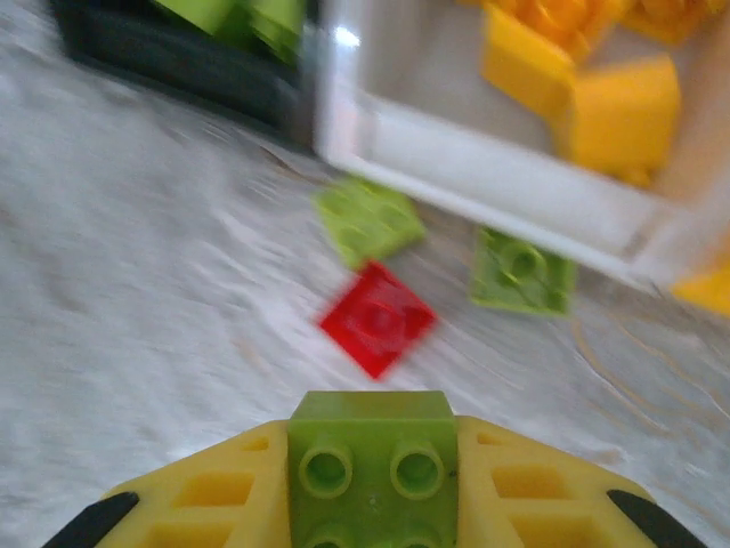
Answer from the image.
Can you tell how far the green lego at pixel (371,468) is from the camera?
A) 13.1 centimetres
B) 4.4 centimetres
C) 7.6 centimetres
C
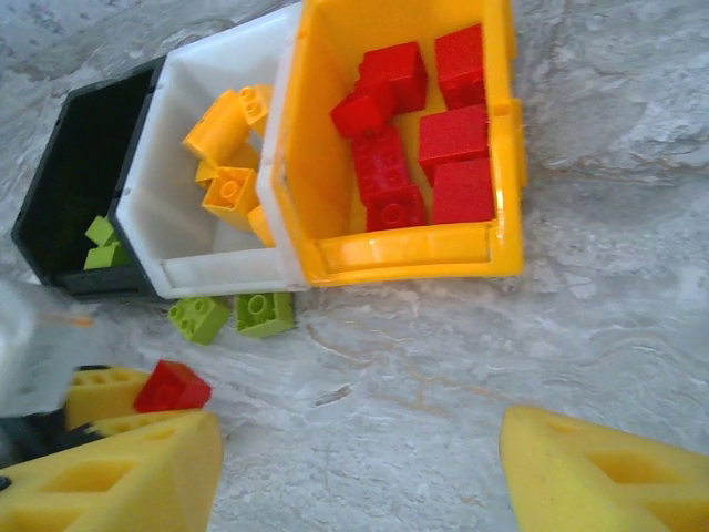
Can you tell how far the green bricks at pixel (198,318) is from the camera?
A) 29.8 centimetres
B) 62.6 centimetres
A
